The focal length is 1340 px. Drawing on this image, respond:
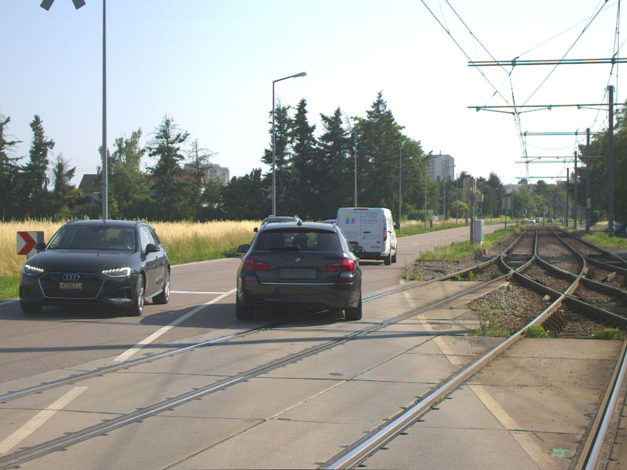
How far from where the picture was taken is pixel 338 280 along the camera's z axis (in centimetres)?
1865

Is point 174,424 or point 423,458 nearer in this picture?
point 423,458

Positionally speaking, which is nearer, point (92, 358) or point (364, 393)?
point (364, 393)

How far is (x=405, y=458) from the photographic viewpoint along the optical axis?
27.9 ft

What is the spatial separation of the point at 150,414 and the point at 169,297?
43.6 ft

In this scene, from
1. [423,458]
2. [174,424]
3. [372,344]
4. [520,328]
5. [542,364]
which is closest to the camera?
[423,458]

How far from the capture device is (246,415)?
34.3 feet

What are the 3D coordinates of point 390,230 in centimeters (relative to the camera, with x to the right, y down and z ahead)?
(258, -14, 4519)

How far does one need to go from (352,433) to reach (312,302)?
9183 millimetres

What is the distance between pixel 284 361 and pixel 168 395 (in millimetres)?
2856

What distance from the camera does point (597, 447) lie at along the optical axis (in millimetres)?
9031

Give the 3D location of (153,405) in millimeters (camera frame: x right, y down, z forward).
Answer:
(-1297, 1376, 10899)

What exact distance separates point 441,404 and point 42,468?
3.97 m

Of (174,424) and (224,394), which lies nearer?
(174,424)

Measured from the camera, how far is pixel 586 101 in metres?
49.8

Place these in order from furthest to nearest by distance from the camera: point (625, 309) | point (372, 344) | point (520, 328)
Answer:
point (625, 309) → point (520, 328) → point (372, 344)

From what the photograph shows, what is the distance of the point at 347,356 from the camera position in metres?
14.7

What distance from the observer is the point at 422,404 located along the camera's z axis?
11.1 meters

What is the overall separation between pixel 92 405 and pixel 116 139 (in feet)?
86.5

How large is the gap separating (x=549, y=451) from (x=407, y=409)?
2085mm

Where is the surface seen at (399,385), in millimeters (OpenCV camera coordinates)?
(779, 1356, 12193)

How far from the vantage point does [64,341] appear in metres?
15.9

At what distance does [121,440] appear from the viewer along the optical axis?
925cm
